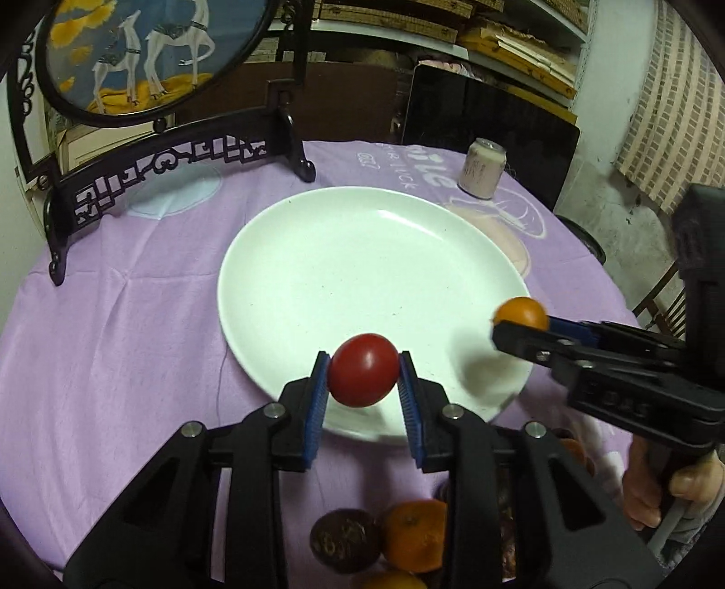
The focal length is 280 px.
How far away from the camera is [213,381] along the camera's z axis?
0.160 m

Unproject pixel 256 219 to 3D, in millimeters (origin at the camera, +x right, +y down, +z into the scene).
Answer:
(-92, -58, 224)

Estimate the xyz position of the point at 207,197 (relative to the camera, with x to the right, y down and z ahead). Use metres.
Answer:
(-0.202, -0.117, 0.310)

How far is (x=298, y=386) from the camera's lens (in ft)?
0.307

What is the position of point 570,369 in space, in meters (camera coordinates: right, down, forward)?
(0.086, 0.034, 0.088)

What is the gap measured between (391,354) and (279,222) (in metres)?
0.181

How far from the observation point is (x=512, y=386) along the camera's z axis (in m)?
0.156

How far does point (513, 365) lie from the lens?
177 millimetres

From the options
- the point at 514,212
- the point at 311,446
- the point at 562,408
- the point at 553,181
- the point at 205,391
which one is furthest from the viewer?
the point at 553,181

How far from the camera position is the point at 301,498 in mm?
123

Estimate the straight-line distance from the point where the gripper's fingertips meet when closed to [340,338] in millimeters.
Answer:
67

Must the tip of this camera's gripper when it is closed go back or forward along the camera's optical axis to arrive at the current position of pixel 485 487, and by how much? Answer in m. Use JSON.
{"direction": "back", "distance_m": 0.085}

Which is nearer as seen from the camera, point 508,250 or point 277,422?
point 277,422

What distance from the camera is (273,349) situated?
17.5 centimetres

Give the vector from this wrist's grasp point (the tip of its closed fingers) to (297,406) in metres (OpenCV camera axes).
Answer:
(-0.020, 0.003, -0.049)

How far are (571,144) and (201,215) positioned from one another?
1.560m

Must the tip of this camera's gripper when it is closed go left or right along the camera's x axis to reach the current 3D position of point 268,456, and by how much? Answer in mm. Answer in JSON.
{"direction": "left", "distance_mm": 23}

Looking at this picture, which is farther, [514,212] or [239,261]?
[514,212]

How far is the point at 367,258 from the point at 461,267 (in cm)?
9.6

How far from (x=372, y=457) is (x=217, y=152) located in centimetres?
39.8

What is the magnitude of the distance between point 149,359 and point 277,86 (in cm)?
35.5

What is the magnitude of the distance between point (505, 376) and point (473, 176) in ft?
1.091

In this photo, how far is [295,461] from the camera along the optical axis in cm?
6.1

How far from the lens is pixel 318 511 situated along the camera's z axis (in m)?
0.119

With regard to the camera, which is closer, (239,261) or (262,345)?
(262,345)

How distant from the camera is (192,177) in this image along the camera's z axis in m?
0.339

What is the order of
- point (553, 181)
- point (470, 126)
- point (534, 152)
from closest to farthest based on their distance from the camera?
point (470, 126)
point (534, 152)
point (553, 181)
